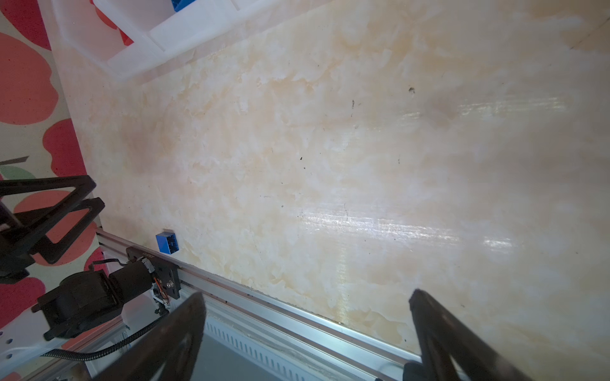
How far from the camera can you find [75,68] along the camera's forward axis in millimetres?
456

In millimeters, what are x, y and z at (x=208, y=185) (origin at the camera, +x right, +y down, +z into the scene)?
(-144, 4, 310)

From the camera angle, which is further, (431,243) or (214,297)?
(214,297)

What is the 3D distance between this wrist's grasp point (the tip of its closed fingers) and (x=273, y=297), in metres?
0.222

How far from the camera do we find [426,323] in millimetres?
83

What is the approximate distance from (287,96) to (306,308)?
233mm

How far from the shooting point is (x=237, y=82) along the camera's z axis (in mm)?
243

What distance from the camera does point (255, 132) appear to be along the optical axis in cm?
24.5

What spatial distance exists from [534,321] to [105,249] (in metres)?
0.893

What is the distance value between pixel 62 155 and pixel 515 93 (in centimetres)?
88.7

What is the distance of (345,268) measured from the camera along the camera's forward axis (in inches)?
8.77

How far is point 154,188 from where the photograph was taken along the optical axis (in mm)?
392

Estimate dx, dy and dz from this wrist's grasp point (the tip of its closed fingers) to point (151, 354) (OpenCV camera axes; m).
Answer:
(-0.046, -0.003, -0.031)

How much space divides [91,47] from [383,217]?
0.412m

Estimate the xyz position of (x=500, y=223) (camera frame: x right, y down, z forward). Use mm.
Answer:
(136, 27, 151)

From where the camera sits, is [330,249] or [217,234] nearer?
[330,249]

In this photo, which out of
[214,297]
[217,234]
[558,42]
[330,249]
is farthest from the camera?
[214,297]

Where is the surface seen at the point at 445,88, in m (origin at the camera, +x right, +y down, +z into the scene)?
(0.097, -0.062, 0.150)

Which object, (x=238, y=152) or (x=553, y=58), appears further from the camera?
(x=238, y=152)

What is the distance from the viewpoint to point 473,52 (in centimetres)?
13.9

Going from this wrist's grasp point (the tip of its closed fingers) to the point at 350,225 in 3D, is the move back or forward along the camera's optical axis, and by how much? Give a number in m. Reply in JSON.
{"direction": "forward", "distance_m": 0.115}

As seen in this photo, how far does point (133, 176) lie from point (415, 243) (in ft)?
1.661

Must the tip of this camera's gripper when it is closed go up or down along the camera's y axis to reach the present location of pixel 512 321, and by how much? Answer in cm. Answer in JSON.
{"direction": "down", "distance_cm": 4.7}

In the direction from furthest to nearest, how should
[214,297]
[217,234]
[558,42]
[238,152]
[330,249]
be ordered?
1. [214,297]
2. [217,234]
3. [238,152]
4. [330,249]
5. [558,42]

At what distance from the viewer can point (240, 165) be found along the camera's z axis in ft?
0.878

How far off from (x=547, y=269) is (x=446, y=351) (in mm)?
133

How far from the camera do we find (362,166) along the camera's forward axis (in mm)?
192
